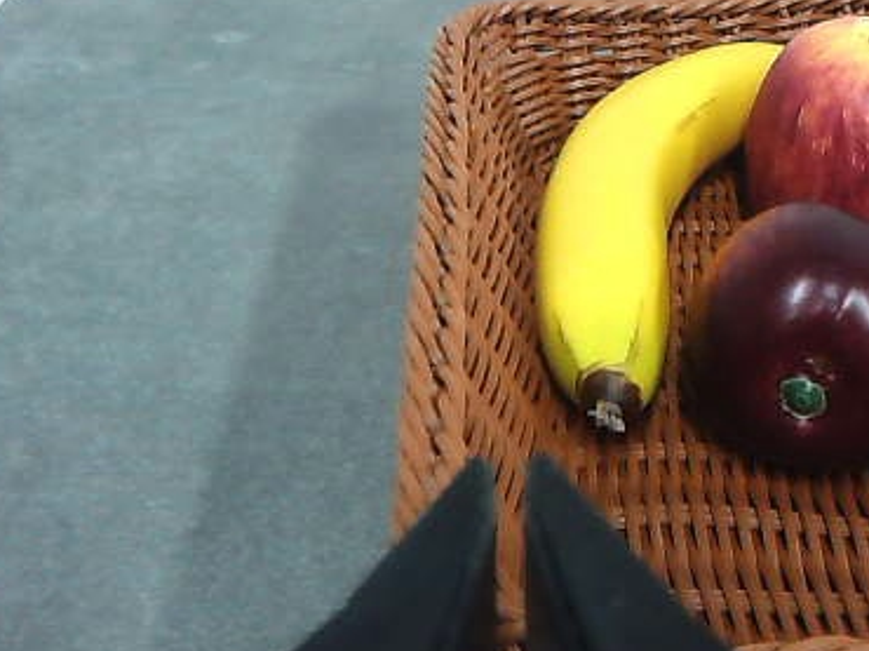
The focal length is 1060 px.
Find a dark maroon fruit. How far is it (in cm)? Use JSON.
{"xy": [825, 318], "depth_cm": 24.1}
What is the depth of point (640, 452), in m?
0.272
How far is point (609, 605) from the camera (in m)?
0.087
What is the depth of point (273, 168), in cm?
41.9
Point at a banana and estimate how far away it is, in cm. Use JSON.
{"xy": [642, 146], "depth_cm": 32.8}
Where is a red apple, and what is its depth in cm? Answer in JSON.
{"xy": [865, 123], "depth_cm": 30.8}
